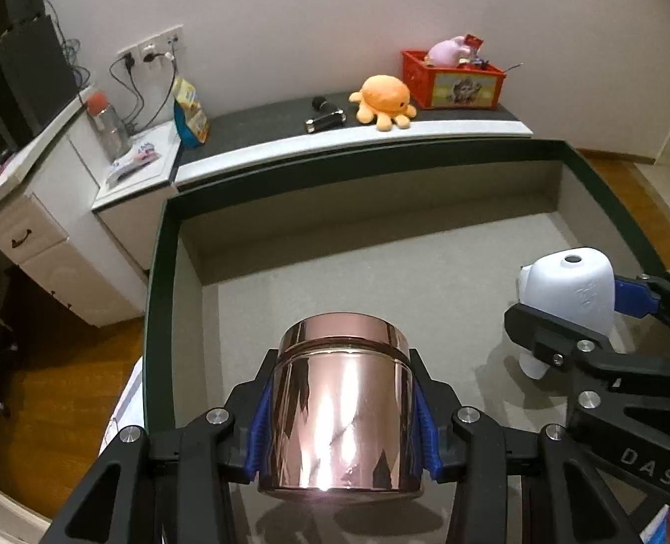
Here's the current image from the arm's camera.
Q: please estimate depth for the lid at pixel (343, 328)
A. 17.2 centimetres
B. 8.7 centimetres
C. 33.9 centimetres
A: B.
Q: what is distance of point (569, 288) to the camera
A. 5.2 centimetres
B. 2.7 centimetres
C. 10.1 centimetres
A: C.
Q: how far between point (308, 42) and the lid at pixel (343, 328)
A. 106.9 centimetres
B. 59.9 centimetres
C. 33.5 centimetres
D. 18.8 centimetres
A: A.
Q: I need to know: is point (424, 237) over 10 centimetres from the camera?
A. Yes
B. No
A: A.
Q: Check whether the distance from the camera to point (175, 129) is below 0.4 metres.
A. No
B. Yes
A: A.
